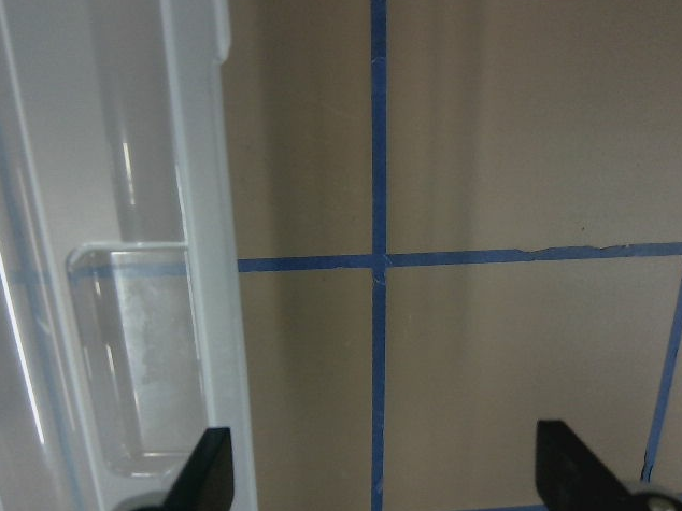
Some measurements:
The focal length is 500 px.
- Report the depth value at point (505, 170). Measure in centimeters.
- 34.4cm
- please estimate depth for point (267, 62)
Measure in centimeters.
- 31.4cm
- I want to know how far point (522, 357) is from the camera. Measure in centimeters.
- 39.1cm
- Point (349, 193) to point (267, 62), how far, in centimeters?
- 9.8cm
- By what amount is point (370, 397) deeper than point (349, 193), in centimeters?
- 5.2cm
- Quick one: point (480, 419) or point (441, 81), which is farther out from the camera?
- Point (480, 419)
- Please compute the straight-line distance between point (441, 81) and point (505, 170). Measure in centimeters.
- 7.5cm
